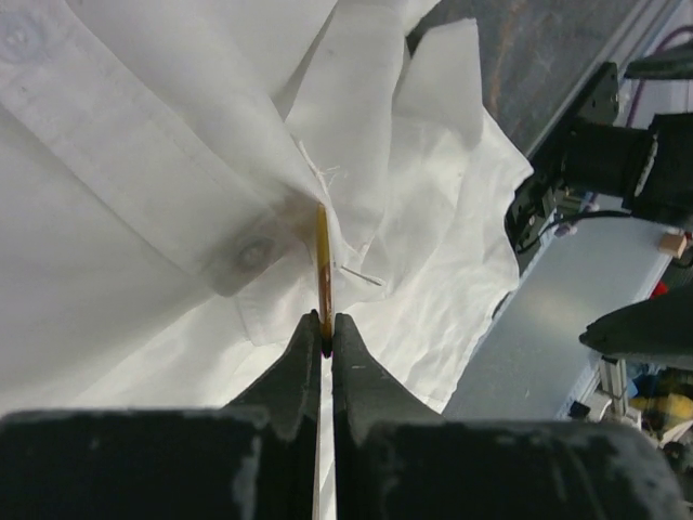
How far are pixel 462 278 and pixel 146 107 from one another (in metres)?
0.275

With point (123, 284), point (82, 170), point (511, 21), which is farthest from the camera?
point (511, 21)

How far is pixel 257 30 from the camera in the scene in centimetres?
19.8

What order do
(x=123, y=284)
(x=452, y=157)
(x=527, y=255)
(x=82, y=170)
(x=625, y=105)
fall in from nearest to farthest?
(x=82, y=170) → (x=123, y=284) → (x=452, y=157) → (x=527, y=255) → (x=625, y=105)

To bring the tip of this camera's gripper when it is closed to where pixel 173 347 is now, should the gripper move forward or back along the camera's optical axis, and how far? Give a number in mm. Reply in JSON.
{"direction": "forward", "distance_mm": 68}

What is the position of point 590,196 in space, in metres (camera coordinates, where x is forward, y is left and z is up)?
(0.498, -0.257, 0.067)

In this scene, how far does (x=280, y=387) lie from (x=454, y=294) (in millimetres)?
313

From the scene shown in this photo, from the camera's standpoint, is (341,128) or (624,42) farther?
(624,42)

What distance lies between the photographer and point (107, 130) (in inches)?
6.77

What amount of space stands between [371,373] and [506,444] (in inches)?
2.42

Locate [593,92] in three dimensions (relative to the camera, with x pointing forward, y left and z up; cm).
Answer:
(44.2, -23.2, 15.7)

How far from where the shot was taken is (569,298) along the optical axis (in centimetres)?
59.6

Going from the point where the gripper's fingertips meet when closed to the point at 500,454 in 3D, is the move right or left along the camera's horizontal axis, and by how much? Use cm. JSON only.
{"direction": "right", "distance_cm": 1.6}

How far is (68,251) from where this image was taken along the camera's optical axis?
18.2 centimetres

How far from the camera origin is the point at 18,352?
0.185 m

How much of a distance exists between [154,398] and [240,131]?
129mm

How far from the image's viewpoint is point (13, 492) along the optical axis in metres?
0.029

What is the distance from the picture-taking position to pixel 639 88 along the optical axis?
1.723ft

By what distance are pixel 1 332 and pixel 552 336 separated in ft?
1.904

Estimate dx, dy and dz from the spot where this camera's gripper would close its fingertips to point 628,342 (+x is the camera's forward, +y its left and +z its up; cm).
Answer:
(0.4, -9.7, -0.8)

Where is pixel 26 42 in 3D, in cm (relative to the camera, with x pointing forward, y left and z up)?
(15.0, 10.5, 7.1)

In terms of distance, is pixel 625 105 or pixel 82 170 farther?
pixel 625 105

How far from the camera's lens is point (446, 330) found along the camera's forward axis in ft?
1.295

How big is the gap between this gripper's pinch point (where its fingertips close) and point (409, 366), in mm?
246

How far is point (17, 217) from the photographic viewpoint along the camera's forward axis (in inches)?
6.68

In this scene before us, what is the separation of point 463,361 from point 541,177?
18.1cm

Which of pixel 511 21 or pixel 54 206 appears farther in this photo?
pixel 511 21
